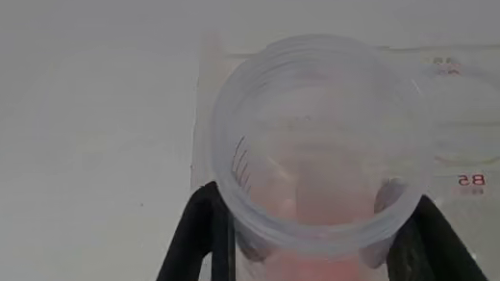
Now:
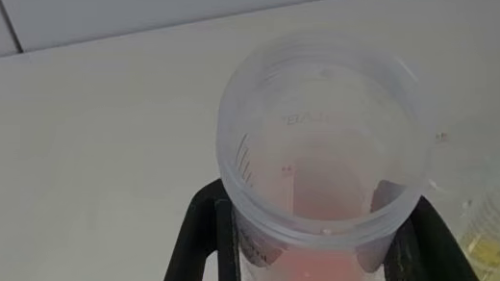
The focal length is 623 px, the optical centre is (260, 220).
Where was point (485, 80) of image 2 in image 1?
out of view
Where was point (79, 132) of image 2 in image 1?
[76, 4]
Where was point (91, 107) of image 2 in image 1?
out of view
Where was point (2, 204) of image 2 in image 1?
out of view
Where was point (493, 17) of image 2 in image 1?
out of view
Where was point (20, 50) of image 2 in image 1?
out of view
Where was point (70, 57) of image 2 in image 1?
out of view
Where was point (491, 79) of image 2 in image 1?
out of view
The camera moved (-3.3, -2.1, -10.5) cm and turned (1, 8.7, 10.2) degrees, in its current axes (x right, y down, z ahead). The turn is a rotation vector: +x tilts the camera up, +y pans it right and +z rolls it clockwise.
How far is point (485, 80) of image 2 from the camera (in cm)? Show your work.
In image 1: out of view, so can't triangulate
Estimated depth ≈ 39.5 cm
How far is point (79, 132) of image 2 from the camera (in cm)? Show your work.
In image 1: (76, 4)
Lens distortion: small
Corrected for the turn = (76, 4) rotated by (-1, -8.7, -10.2) degrees = (-68, 49)
Parallax in x = -68 - 79 = -147 px
Pixels from centre = -68 - 260 = -328 px
Depth = (focal length × move right - pixels from centre × move ahead) / parallax = (623 × (-3.3) - (-328) × (-10.5)) / (-147) = (-2055.9 - 3444) / (-147) = -5499.9 / (-147) = 37.4 cm
